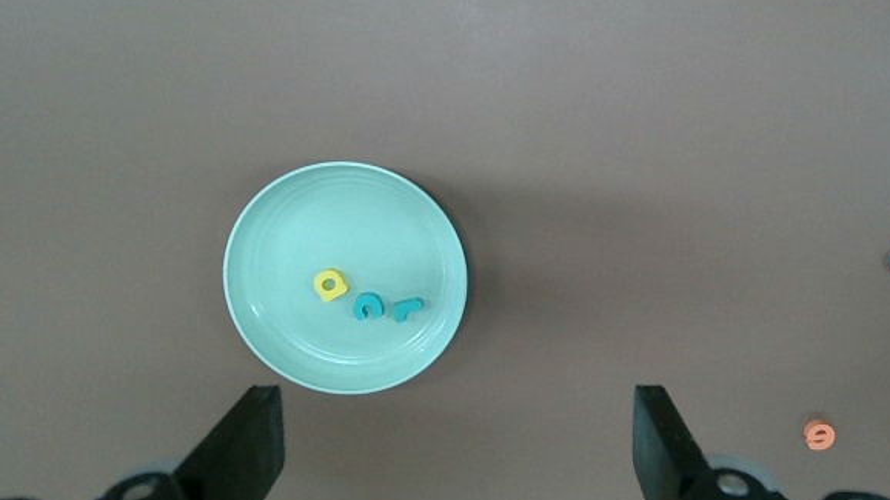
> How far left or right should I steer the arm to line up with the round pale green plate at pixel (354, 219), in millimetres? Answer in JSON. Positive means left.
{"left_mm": 110}
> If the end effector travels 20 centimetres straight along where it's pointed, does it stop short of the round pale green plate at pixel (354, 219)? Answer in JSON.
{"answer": true}
